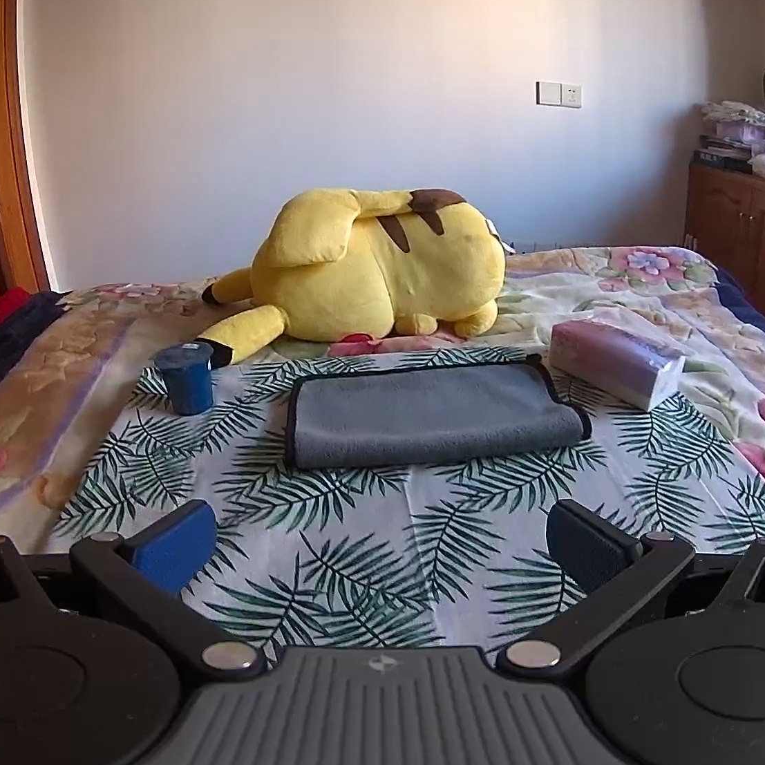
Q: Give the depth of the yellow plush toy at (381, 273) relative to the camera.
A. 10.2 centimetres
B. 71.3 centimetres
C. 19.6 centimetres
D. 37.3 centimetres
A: B.
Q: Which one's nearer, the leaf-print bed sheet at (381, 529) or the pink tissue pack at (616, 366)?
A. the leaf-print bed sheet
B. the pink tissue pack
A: A.
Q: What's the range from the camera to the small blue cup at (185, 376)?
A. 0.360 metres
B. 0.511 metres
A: B.
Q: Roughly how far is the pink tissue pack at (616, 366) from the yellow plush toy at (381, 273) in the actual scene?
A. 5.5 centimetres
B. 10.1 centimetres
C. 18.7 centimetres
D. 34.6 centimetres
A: D.
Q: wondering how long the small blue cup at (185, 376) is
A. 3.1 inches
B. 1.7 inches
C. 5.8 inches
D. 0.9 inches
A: A.
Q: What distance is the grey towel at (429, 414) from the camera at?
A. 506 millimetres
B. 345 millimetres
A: A.
